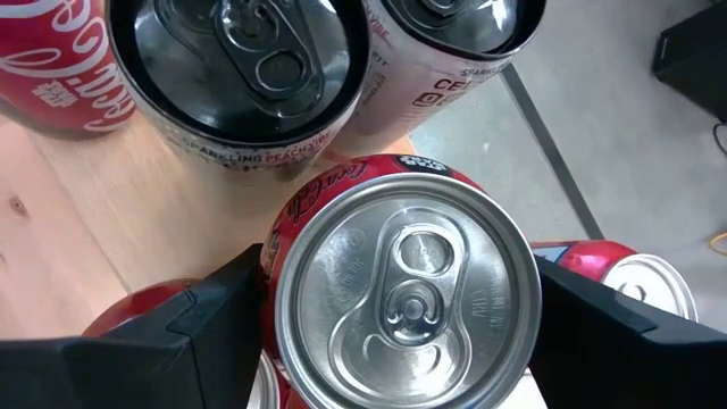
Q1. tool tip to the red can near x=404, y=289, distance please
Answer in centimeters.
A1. 3.5

